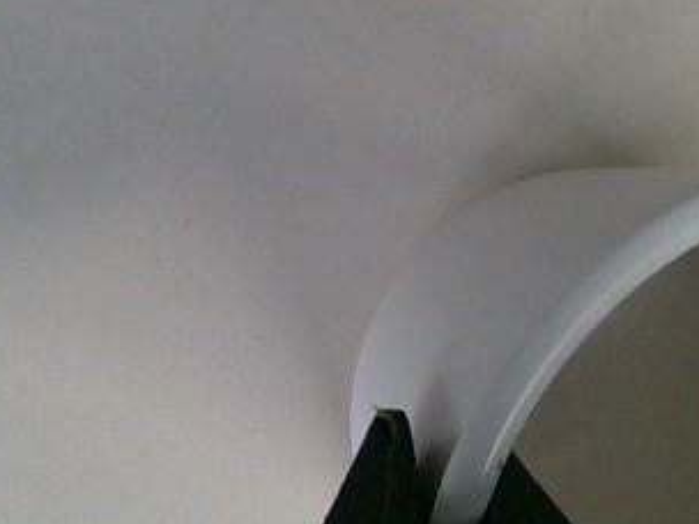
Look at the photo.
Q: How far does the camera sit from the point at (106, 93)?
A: about 16.3 cm
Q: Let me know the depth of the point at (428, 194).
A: about 16.9 cm
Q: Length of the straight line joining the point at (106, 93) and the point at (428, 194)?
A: about 6.1 cm
